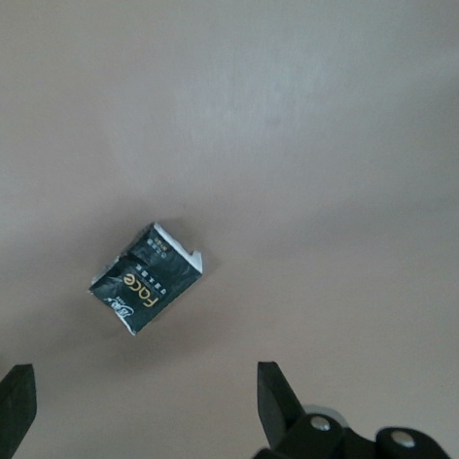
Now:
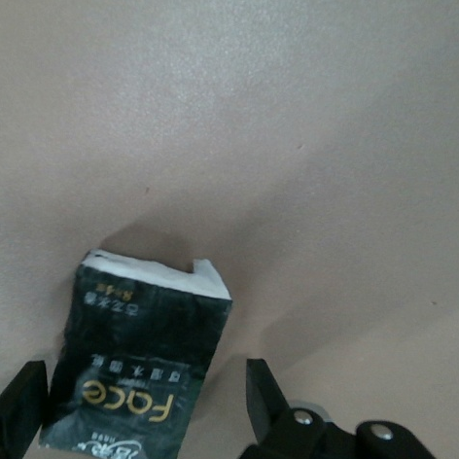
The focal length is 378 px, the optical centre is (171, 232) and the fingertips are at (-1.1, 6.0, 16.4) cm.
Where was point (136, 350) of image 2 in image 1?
[156, 271]
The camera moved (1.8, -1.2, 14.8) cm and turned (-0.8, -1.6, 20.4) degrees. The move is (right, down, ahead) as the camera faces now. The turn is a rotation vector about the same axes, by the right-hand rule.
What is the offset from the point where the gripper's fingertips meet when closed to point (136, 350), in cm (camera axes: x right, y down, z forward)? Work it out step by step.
Match in image 1: (156, 271)
Lens distortion: small
Corrected for the turn = (156, 271) rotated by (0.8, 1.6, -20.4) degrees = (180, 267)
Shift in y = 267 − 350 = -83 px
Pixels from centre = 267 − 232 = 35 px
Depth = (focal length × move down − pixels from centre × move ahead) ÷ shift = (378 × (-1.2) − 35 × 14.8) ÷ (-83) = (-453.6 − 518) ÷ (-83) = -971.6 ÷ (-83) = 11.7 cm
Right of the camera = (x − centre x) × depth ÷ focal length = (136 − 171) × 11.7 ÷ 378 = -1.1 cm
Down from the camera = (y − centre y) × depth ÷ focal length = (350 − 232) × 11.7 ÷ 378 = 3.7 cm
Offset = (right, down, depth) − fingertips = (-1.1, 3.7, 11.7) − (-1.1, 6.0, 16.4) = (0.0, -2.3, -4.7) cm
Would closing now pinch that exact spot? no
